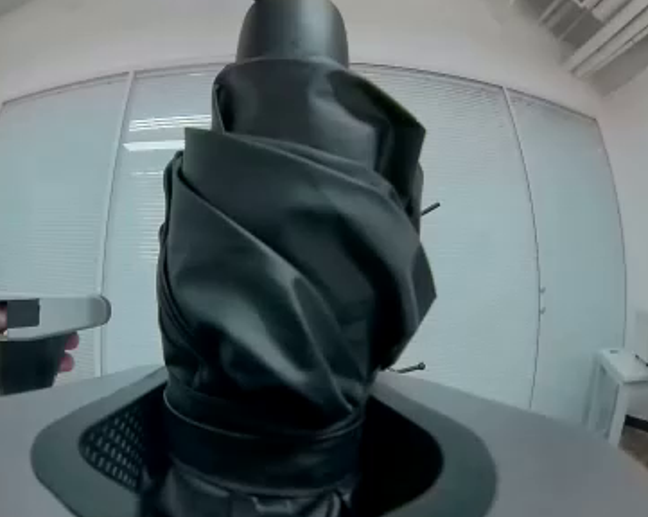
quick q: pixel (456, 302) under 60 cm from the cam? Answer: Nope.
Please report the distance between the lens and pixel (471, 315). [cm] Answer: It's about 131.6 cm away.
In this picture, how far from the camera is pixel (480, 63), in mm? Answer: Its depth is about 1457 mm.
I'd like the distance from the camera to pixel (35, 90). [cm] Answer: Somewhere near 94.9 cm.
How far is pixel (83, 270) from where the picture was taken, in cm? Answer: Close to 100.7 cm.
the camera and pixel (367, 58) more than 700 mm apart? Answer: Yep.
